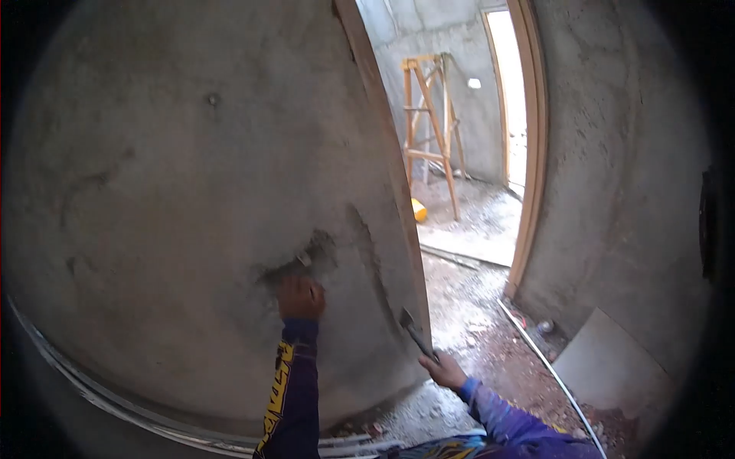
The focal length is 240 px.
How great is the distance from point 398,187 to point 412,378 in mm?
1131

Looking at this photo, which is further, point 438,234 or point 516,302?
point 438,234

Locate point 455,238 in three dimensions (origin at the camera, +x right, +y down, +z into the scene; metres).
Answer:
(0.926, 0.133, 2.131)

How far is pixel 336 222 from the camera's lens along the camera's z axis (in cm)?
46.2

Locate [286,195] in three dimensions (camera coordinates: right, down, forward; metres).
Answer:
(-0.124, -0.051, 0.390)

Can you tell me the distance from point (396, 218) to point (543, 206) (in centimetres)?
93.5

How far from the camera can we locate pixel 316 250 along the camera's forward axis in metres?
0.515

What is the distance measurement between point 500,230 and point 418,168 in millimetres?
1461

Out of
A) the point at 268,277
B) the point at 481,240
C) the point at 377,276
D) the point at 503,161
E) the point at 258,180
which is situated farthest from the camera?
the point at 503,161

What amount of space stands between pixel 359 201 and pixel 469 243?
73.28 inches

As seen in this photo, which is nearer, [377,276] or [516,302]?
[377,276]

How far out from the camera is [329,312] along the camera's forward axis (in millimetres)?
568

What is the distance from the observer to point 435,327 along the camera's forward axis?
4.941ft

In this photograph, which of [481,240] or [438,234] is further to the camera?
[438,234]

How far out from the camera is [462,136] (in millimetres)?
2541

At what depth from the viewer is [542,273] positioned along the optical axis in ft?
3.469

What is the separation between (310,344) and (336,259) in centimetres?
20.2

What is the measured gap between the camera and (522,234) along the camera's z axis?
1.113 m

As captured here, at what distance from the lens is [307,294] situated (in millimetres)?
481

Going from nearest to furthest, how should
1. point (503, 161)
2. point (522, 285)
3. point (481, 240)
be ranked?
point (522, 285), point (481, 240), point (503, 161)

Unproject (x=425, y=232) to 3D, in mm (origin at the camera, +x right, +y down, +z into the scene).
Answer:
(656, 76, 2273)

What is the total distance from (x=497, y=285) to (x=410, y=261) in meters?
1.361

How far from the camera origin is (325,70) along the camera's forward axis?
31.9 cm
